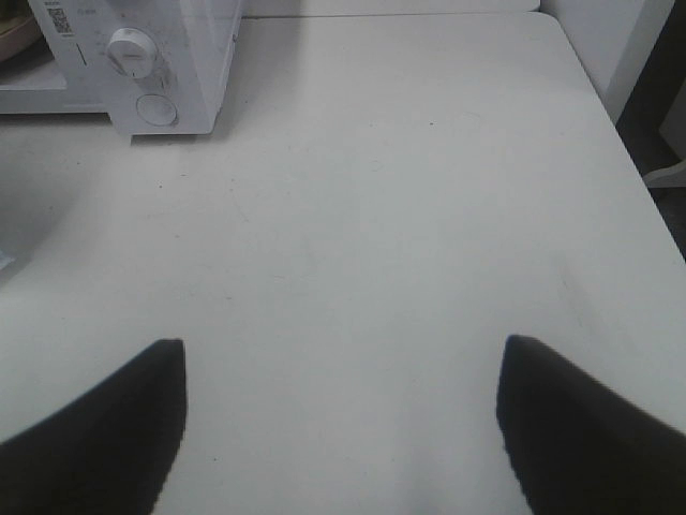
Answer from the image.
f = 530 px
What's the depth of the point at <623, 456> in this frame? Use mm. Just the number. 75
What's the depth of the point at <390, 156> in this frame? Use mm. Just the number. 519
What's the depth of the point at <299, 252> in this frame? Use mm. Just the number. 445
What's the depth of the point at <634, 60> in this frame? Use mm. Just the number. 545
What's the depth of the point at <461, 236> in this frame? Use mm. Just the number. 453
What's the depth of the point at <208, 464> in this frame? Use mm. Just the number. 342
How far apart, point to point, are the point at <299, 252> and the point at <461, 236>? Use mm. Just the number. 137
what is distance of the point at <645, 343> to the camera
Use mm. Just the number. 389
